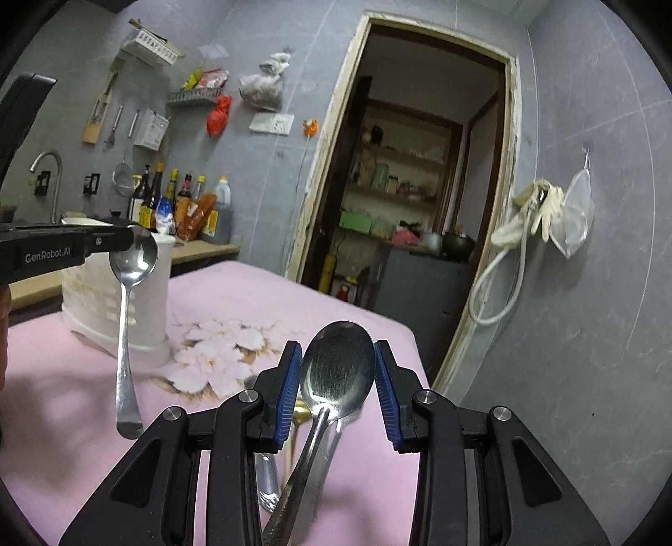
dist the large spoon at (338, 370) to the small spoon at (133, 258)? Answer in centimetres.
17.8 cm
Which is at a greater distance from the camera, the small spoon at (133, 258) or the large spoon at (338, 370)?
the small spoon
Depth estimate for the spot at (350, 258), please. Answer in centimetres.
215.8 cm
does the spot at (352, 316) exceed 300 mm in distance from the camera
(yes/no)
yes
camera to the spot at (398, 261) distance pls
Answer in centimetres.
124.0 cm
